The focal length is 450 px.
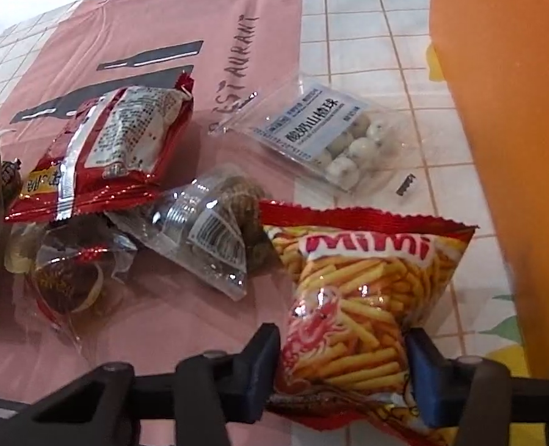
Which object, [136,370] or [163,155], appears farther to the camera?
[163,155]

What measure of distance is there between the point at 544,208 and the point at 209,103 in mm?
226

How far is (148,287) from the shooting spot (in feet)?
0.710

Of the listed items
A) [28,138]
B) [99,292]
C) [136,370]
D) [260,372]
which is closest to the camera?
[260,372]

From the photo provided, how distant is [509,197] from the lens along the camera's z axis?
17.8 cm

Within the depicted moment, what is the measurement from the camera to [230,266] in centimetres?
18.1

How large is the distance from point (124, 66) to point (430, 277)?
329mm

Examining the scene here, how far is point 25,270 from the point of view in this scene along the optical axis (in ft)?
0.708

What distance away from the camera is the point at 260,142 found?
0.266 meters

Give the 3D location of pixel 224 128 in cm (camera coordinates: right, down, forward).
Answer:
(-3.2, -5.8, 28.1)

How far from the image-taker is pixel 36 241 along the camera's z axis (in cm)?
21.6

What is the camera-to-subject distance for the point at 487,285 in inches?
7.27

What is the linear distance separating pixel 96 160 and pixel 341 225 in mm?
124

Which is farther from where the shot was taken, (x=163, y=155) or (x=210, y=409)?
(x=163, y=155)

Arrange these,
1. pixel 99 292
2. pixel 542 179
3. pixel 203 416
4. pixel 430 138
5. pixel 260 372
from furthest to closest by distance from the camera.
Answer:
pixel 430 138, pixel 99 292, pixel 542 179, pixel 260 372, pixel 203 416

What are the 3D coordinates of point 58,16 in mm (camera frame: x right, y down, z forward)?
(-289, -264, 504)

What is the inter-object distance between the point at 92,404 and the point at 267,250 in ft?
0.429

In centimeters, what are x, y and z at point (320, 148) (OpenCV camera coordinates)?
(2.3, -3.8, 23.1)

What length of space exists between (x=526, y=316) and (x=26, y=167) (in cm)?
32.1

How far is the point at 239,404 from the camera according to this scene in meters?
0.092

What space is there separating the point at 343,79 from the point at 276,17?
0.120 m

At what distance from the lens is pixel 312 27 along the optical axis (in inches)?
13.69

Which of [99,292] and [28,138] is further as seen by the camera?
[28,138]
